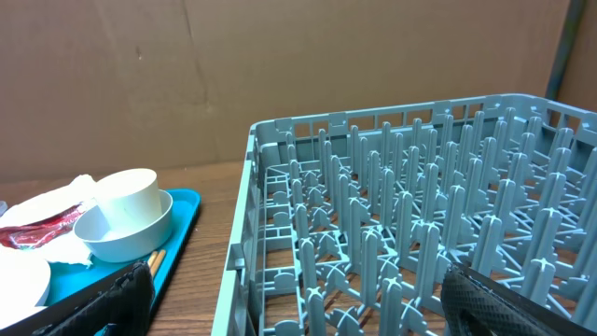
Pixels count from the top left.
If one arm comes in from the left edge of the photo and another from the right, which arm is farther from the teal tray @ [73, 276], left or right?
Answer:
right
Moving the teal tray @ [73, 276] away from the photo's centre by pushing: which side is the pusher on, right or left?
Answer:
right
